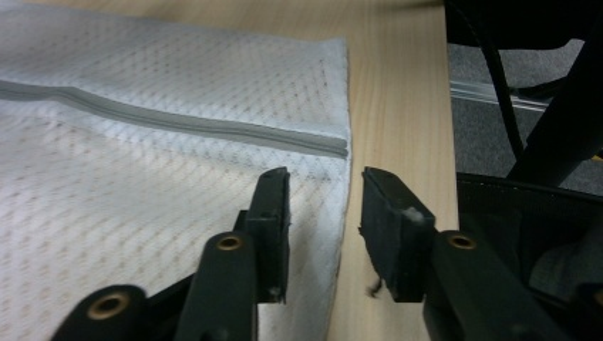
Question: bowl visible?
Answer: Nope

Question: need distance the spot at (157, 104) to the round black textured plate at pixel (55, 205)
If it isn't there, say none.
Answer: none

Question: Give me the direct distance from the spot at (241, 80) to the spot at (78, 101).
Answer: Roughly 8.7 centimeters

